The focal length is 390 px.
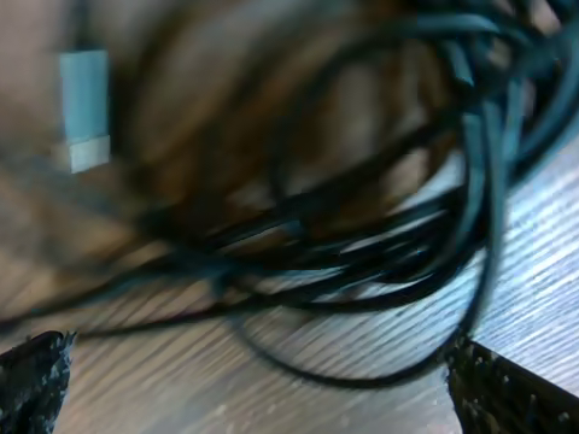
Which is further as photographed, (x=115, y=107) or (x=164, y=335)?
(x=164, y=335)

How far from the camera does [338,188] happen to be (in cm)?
11.2

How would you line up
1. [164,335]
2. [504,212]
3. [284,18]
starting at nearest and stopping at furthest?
[284,18] → [504,212] → [164,335]

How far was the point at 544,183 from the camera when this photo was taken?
0.111 metres

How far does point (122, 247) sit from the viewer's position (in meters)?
0.120

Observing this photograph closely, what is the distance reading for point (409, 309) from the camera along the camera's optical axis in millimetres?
129

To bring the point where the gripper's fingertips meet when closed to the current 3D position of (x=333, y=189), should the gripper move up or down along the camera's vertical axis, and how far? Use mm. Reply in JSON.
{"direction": "up", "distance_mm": 42}

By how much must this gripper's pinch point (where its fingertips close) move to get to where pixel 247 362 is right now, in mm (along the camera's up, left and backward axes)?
(-18, 8, -45)

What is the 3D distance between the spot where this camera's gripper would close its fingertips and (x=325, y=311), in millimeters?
40

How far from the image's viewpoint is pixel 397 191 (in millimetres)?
112

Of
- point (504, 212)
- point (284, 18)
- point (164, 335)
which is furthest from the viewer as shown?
point (164, 335)

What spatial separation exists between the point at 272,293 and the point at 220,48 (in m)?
0.074

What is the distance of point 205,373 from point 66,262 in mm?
63

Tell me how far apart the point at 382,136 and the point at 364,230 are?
0.092 ft

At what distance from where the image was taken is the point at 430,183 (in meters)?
0.111

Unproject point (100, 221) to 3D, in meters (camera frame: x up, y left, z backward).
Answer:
(-0.001, 0.058, -0.117)

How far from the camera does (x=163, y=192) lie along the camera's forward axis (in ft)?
0.369

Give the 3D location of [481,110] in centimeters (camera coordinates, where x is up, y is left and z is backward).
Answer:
(2.7, -4.9, -10.2)

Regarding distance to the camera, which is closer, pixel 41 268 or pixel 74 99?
pixel 74 99

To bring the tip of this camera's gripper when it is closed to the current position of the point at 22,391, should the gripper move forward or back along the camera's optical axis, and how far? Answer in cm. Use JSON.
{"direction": "back", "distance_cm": 2.1}

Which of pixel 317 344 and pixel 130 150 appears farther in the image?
pixel 317 344

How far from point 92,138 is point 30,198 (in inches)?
1.17

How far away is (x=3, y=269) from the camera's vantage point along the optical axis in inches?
4.90

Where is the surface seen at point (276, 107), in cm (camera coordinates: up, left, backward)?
(2.8, 0.3, -10.2)

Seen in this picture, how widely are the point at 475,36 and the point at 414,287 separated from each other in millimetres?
72

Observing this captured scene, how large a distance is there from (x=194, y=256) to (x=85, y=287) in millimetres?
41

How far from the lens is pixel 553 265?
12.2cm
